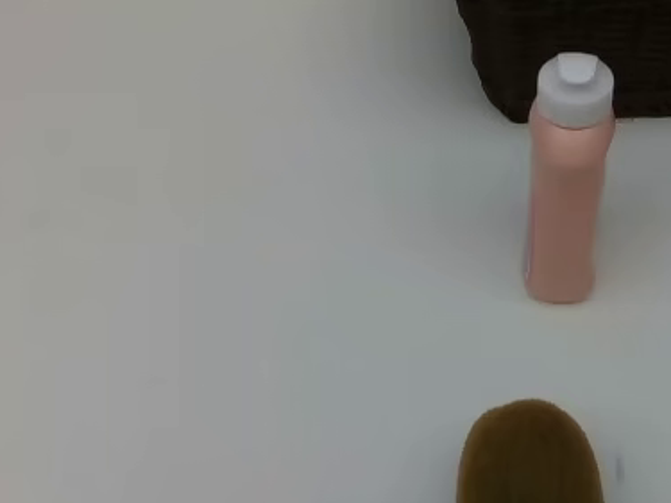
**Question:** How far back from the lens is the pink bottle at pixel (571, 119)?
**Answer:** 38.7cm

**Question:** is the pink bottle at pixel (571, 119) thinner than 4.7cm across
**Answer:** Yes

